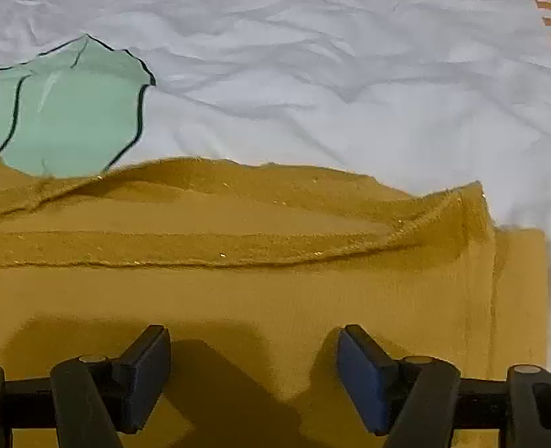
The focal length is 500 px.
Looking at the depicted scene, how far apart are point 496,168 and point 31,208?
21.1 centimetres

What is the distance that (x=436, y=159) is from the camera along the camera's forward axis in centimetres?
22.9

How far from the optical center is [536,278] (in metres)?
0.171

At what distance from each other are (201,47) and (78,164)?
0.132m

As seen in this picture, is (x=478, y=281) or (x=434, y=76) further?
(x=434, y=76)

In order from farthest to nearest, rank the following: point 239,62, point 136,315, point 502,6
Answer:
point 502,6, point 239,62, point 136,315

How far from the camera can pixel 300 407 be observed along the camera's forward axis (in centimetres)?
13.4

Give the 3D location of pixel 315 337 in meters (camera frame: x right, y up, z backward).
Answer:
(0.013, -0.036, -0.154)

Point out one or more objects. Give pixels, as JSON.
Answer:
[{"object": "ribbed band", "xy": [129, 245]}]

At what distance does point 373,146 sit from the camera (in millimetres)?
238

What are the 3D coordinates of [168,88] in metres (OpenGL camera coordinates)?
(-0.063, 0.080, -0.284)

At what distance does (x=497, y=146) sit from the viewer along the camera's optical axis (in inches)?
9.04

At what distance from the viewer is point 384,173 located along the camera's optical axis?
0.740ft

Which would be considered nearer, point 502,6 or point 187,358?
point 187,358

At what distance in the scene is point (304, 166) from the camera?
230 millimetres

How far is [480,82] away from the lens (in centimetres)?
27.2

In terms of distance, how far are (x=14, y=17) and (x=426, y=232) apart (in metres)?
0.467
